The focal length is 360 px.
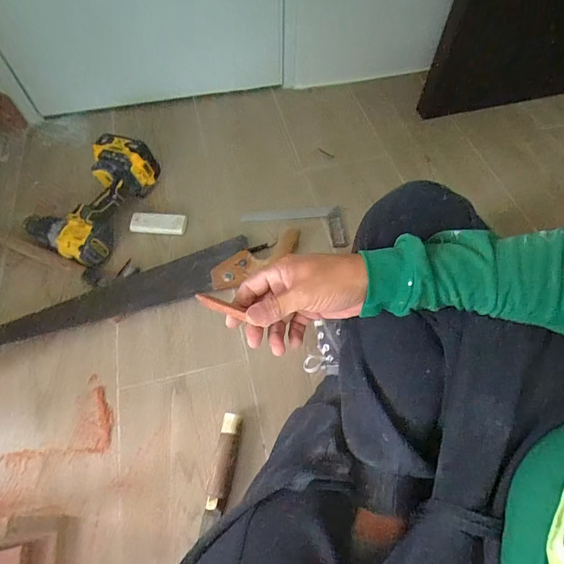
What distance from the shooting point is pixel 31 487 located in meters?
0.49

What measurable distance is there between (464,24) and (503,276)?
574 mm

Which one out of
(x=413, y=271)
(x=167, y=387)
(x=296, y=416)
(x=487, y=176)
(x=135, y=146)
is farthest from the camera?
(x=487, y=176)

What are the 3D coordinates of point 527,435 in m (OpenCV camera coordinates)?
(0.246, 0.154, 0.364)

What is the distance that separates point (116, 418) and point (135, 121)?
0.70 metres

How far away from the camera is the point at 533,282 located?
355 mm

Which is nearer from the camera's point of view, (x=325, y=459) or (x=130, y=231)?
(x=325, y=459)

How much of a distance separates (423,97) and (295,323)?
750 mm

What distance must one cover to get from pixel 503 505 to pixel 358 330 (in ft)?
0.70

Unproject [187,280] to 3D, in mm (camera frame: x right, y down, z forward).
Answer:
(-170, -4, 651)

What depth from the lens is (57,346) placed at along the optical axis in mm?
589

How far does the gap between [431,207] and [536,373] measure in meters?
0.23

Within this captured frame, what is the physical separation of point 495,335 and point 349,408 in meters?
0.19

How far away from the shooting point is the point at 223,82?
1055 millimetres

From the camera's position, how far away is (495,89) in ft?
3.20

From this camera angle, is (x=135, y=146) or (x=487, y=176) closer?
(x=135, y=146)

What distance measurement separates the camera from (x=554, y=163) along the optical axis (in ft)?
3.74

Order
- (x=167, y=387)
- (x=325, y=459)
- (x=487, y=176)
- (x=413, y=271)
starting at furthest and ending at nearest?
1. (x=487, y=176)
2. (x=167, y=387)
3. (x=325, y=459)
4. (x=413, y=271)

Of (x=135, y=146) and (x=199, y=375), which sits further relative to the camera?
(x=135, y=146)

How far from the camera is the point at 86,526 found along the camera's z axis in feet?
1.55

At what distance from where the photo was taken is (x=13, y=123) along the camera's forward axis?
85.0 cm

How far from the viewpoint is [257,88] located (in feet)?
3.45

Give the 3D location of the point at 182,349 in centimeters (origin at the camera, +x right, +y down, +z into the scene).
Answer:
(-16.3, 11.1, 59.7)
